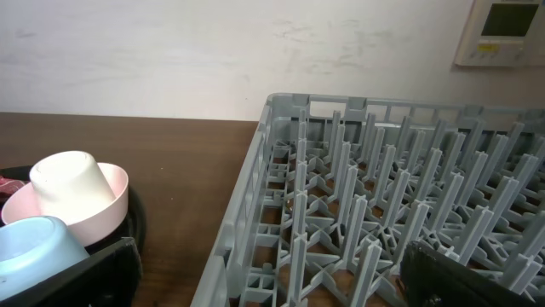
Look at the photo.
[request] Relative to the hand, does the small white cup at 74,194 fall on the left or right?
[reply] Left
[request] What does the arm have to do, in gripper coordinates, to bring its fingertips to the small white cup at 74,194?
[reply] 8.4in left, 3.7in down, 7.0in forward
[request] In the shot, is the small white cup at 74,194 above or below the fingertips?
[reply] Above
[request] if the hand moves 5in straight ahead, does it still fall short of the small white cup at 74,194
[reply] Yes
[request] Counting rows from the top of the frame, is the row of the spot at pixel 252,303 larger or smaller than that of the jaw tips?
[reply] Larger
